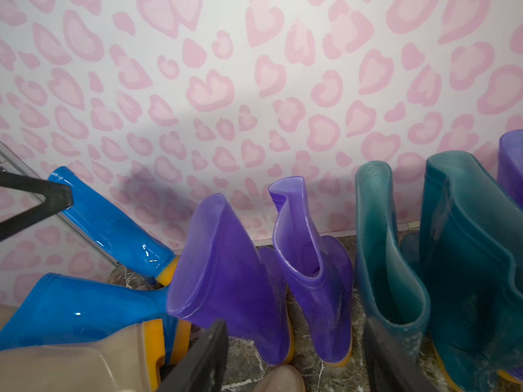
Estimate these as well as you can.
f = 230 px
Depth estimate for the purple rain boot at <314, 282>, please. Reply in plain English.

Roughly 186 millimetres.

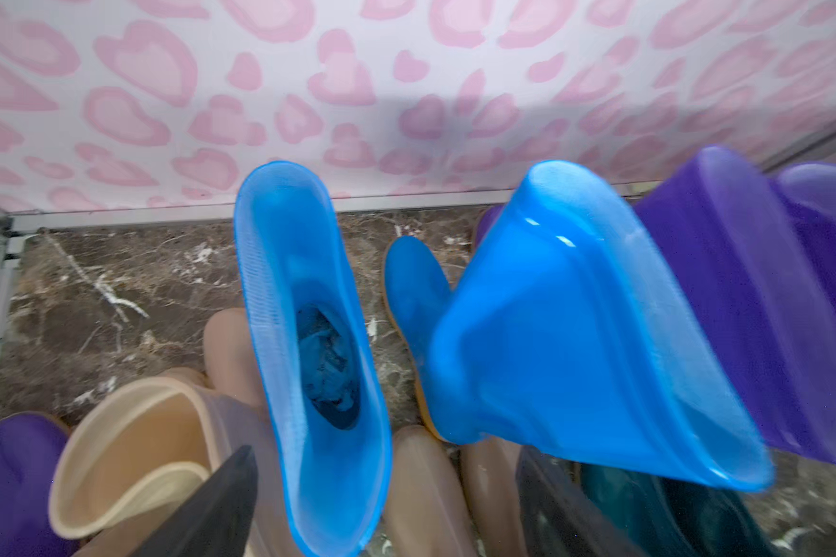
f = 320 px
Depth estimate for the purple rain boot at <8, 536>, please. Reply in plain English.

Roughly 261 millimetres.

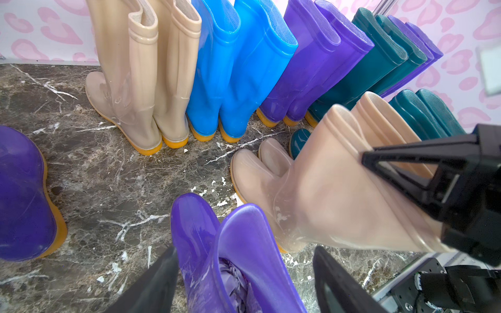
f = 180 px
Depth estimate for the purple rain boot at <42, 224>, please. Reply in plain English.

Roughly 253 millimetres.

